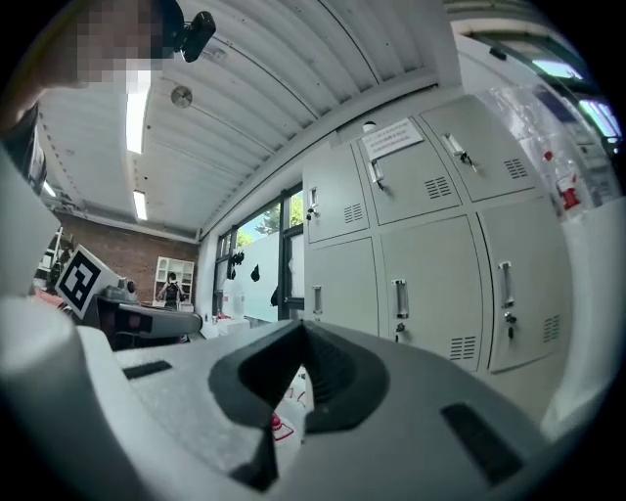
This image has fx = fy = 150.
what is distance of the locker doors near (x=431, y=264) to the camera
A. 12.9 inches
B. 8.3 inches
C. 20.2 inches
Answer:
A
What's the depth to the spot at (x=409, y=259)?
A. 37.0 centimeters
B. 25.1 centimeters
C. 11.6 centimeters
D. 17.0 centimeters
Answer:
A
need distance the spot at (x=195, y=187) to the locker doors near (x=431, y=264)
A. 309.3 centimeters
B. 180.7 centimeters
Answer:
A
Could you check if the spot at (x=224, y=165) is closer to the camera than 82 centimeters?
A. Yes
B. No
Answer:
B
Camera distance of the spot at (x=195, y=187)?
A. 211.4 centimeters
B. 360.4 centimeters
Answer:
A
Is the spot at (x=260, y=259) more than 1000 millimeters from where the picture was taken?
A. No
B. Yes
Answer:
B
